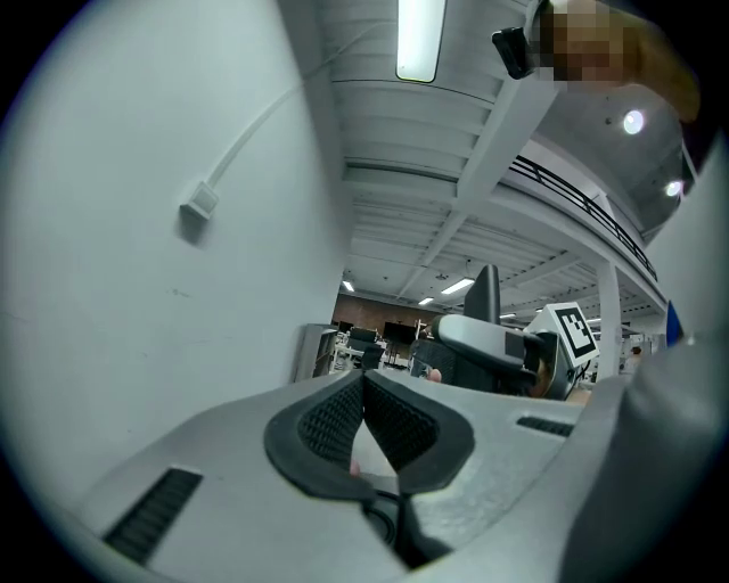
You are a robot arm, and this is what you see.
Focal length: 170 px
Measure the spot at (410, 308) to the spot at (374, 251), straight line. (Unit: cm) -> 299 cm
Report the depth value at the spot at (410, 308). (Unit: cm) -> 567 cm
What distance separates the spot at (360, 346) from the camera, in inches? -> 152 in
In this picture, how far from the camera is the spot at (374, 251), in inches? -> 134 in
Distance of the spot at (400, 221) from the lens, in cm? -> 228 cm
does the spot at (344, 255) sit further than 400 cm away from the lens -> No
